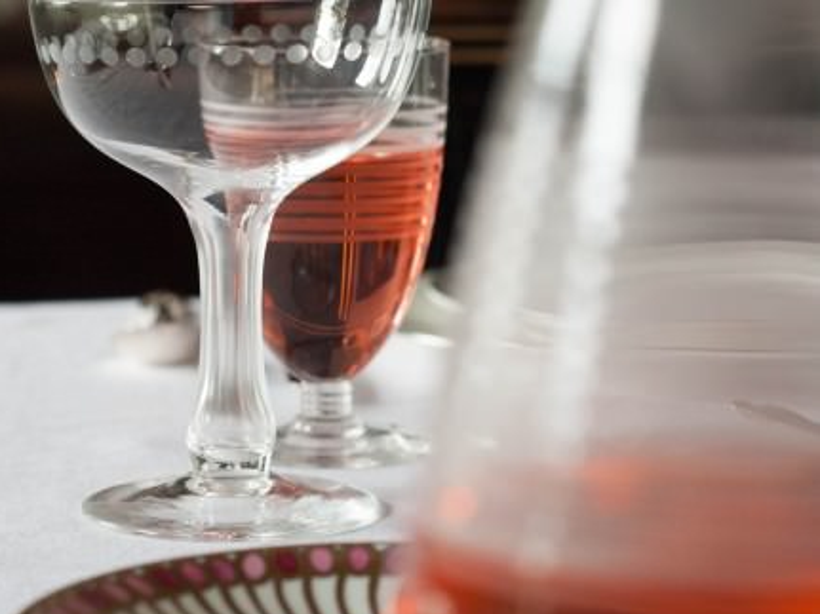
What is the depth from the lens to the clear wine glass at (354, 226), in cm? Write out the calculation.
Opposite edges: (427, 37), (400, 464)
True size across the line of sight ~ 10.9 cm
Size in pixels = sqrt((427 - 400)**2 + (464 - 37)**2) = 428 px
Focal length ~ 3160 px
Depth = focal length * true size / size in pixels = 3160 * 10.9 / 428 = 80.5 cm
